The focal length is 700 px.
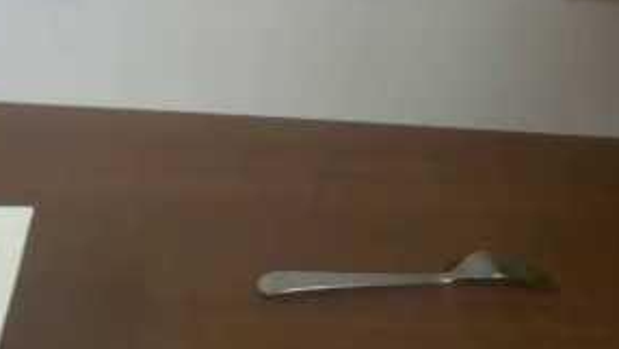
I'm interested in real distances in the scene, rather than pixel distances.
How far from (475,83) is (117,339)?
413mm

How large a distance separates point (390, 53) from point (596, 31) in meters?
0.18

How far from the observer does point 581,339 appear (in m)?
0.41

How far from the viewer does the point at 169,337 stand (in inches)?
14.19

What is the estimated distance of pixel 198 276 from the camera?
40.9 cm

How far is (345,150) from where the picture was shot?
586 millimetres

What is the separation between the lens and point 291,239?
1.504 ft

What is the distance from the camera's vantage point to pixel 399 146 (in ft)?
2.00

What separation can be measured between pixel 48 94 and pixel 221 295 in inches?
11.33

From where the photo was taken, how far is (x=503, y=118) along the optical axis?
2.175 feet

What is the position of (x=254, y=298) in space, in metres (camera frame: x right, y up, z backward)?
(-0.032, -0.071, -0.400)

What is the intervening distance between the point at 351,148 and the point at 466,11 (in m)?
0.15

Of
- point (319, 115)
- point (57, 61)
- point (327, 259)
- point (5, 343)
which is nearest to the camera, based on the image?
point (5, 343)

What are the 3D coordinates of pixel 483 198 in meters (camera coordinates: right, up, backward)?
(0.130, -0.018, -0.545)

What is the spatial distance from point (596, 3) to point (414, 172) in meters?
0.22

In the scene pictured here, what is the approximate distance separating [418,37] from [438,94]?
57mm

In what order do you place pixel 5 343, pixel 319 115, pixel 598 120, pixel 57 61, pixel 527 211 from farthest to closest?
pixel 598 120
pixel 319 115
pixel 57 61
pixel 527 211
pixel 5 343

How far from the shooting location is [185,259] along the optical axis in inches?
16.63

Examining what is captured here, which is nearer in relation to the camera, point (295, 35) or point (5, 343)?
point (5, 343)

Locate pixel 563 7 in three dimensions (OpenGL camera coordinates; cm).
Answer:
(21.5, 14.1, -62.3)

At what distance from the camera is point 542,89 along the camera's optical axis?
65.6cm

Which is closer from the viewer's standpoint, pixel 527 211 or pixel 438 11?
pixel 527 211
